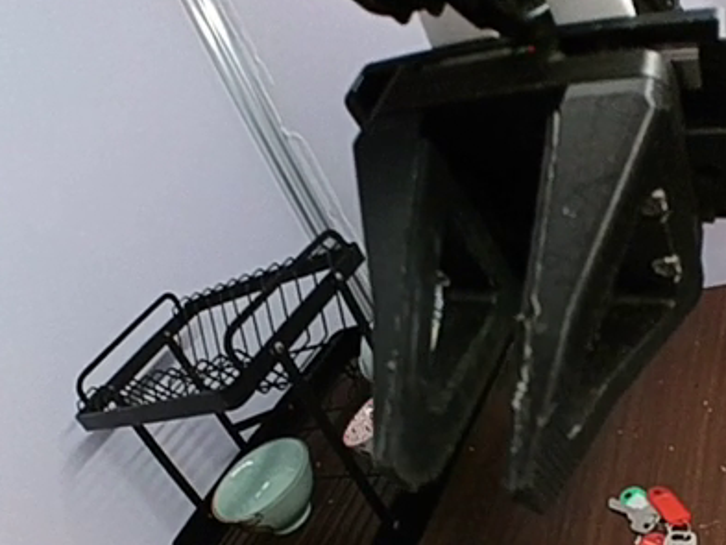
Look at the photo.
(1) If I'm looking through this camera, how far away is point x=484, y=446, in inches? Round it. Digits only.
Solution: 24
(2) How far is point x=54, y=82 located from point x=202, y=235, in inches? Round it. Digits only.
Solution: 11
(3) What's the depth of point x=202, y=235 in this frame, in inches? Round it. Digits only.
Solution: 32
(4) Taking point x=625, y=202 as the closer one, how much farther is point x=329, y=510, in inches? Round it. Digits only.
Solution: 21
(5) I need the actual distance from point x=39, y=50 to point x=294, y=372, not the on-screen one. Answer in inches. Round it. Digits only.
Solution: 22
